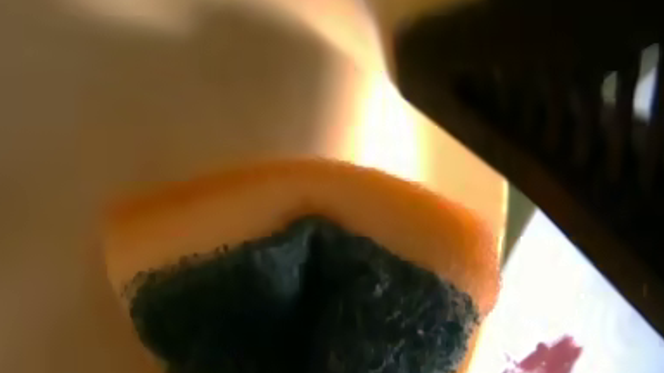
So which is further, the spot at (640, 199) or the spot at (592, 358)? I think the spot at (592, 358).
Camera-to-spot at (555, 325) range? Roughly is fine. The depth is 177 millimetres.
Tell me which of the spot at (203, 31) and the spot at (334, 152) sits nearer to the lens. The spot at (203, 31) is nearer.
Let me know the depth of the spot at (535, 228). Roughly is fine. About 156 millimetres.
